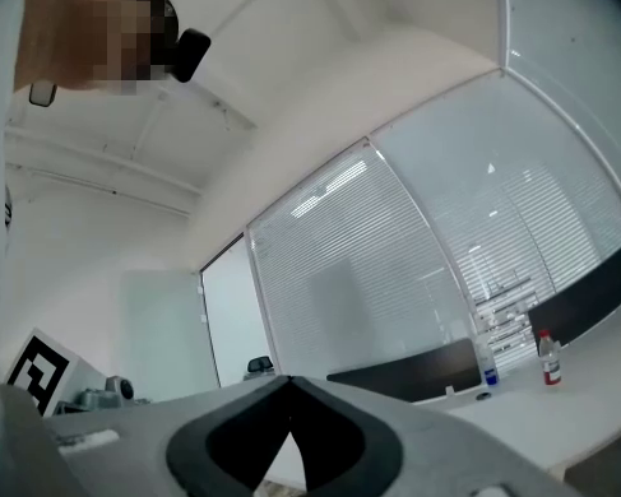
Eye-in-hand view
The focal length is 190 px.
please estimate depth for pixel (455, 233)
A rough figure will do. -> 850 mm
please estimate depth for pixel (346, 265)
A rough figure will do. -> 1118 mm
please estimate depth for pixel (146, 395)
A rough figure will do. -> 942 mm
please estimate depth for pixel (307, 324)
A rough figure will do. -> 1142 mm
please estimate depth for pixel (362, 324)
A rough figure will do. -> 978 mm
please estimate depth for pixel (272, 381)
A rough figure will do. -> 89 mm
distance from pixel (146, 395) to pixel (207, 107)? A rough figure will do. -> 2826 mm
